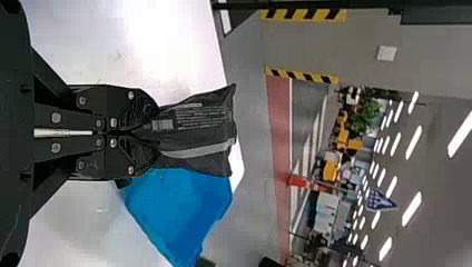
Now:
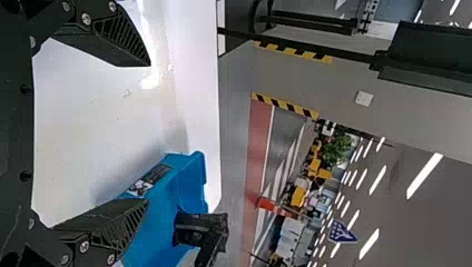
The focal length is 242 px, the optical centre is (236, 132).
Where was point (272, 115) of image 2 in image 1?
[290, 91]
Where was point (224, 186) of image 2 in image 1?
[251, 167]
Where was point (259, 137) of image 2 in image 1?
[281, 115]
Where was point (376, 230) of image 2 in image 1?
[418, 195]
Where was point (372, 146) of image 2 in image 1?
[403, 108]
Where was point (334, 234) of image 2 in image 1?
[372, 202]
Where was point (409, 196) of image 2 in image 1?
[451, 154]
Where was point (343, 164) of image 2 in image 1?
[373, 131]
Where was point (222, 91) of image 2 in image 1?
[234, 71]
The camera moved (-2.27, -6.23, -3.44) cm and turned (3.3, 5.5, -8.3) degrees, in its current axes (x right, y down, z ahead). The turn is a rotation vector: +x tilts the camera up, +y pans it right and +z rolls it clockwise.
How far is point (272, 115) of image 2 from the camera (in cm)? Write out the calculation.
Same point in image 1: (290, 91)
Lens distortion: small
With the camera's turn undone = (290, 91) rotated by (-3.3, -5.5, 8.3) degrees = (270, 112)
Parallax in y = 112 − 115 = -3 px, too small to triangulate
Depth ≈ 394.0 cm
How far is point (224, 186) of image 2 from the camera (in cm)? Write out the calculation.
Same point in image 1: (251, 167)
Lens distortion: small
With the camera's turn undone = (251, 167) rotated by (-3.3, -5.5, 8.3) degrees = (222, 181)
Parallax in y = 181 − 186 = -5 px, too small to triangulate
Depth ≈ 318.2 cm
